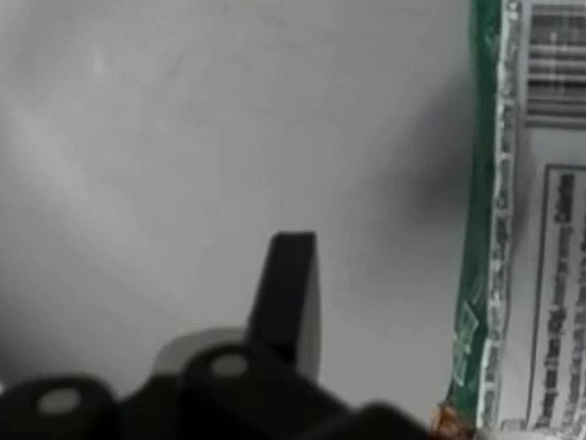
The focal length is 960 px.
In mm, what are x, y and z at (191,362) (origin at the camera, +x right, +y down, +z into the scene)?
(-12, 17, 117)

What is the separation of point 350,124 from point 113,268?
5.8 cm

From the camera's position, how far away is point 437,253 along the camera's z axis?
0.19 metres

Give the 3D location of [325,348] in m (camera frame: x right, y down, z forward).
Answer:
(0.007, 0.027, 0.203)

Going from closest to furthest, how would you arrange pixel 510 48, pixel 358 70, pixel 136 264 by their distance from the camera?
pixel 510 48 → pixel 358 70 → pixel 136 264

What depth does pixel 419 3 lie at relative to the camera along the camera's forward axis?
0.573ft

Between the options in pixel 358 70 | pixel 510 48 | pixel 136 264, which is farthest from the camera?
pixel 136 264

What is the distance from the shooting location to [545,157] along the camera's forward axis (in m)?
0.15

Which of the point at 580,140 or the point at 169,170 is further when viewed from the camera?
the point at 169,170

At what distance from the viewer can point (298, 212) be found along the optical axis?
19.4 cm

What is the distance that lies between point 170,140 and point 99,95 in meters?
0.02

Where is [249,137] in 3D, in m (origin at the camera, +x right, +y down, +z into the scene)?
(-0.008, -0.016, 0.190)

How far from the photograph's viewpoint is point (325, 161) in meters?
0.19

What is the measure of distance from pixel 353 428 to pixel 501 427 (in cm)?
8.9

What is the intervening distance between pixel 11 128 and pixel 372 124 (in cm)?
7.2

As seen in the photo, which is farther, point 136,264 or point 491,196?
point 136,264

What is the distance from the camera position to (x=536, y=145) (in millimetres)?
153

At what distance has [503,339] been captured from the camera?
0.547 ft

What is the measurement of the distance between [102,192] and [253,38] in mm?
45

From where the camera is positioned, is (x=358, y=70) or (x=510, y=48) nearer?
(x=510, y=48)

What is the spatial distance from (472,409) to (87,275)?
0.271 ft

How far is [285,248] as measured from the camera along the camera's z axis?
0.15 meters

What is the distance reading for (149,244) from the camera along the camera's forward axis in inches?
7.92
